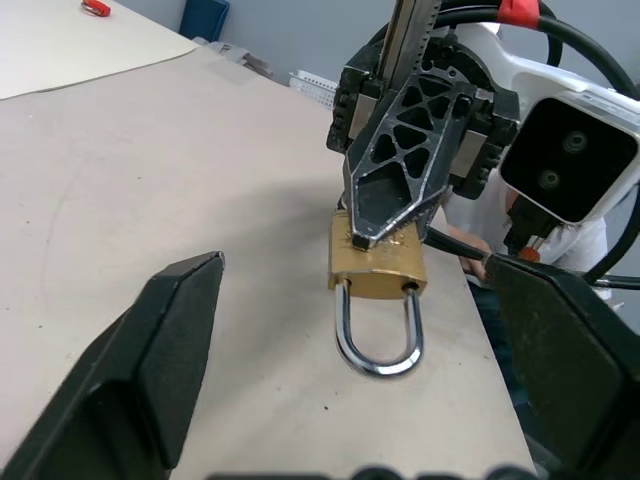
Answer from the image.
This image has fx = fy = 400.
Depth of the brass padlock at pixel (379, 266) from the viewer, in inches?
3.8 inches.
Length of the straight line joining the point at (36, 176) and the brass padlock at pixel (379, 266), in inches?
9.0 inches.
Depth estimate for the point at (66, 234), please. Report lengths in inches.
8.0 inches.
From the camera, how far is the point at (528, 294), in inches?
3.3 inches.
Is the point at (393, 61) at less than 9 inches from the camera?
Yes.
Tell me the distance from the viewpoint to the point at (36, 176). Report lengths in inches.
9.0 inches.
how far away is the point at (583, 319) from the camera in this shot
Report lengths in inches.
2.6 inches.
